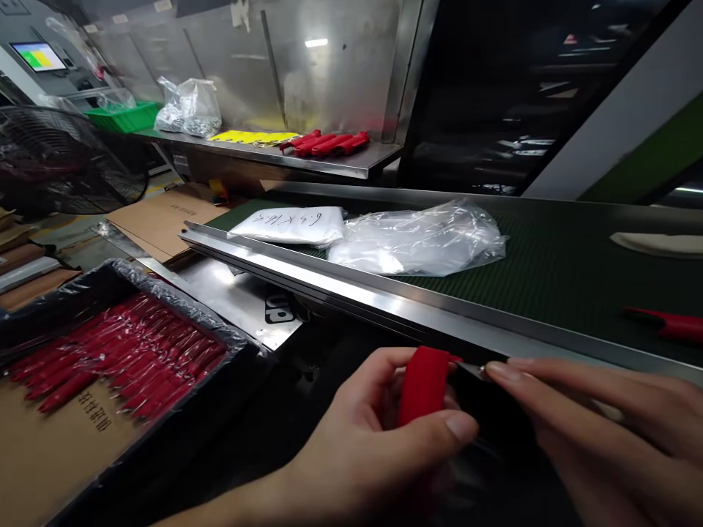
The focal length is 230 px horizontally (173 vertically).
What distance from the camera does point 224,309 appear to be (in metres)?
0.61

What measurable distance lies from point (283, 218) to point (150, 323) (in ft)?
1.60

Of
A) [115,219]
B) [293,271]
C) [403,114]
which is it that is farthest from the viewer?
[115,219]

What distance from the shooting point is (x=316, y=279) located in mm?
385

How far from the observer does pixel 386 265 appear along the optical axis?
0.38 meters

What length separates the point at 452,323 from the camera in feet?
0.98

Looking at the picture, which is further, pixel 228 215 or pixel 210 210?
pixel 210 210

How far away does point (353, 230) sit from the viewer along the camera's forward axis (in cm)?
45.1

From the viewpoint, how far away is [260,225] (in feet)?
1.54

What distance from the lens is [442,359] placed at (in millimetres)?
146

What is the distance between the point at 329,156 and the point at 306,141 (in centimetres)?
8.5

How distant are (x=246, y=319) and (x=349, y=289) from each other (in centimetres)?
38.3

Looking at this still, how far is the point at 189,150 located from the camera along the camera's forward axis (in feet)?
2.84

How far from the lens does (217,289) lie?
0.66 meters

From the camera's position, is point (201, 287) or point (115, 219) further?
point (115, 219)

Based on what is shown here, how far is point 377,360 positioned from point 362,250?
27.5 centimetres

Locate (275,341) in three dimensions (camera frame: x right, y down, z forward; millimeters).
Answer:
(-184, 251, 543)

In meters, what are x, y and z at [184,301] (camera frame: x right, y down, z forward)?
(-0.329, 0.099, 0.415)

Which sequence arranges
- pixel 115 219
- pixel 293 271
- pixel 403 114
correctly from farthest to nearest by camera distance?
pixel 115 219, pixel 403 114, pixel 293 271

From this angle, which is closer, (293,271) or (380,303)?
(380,303)

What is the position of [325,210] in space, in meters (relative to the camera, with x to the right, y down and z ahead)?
(-0.060, -0.157, 0.523)

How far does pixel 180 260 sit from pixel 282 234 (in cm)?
49.0

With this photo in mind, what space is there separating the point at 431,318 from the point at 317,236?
26.5cm
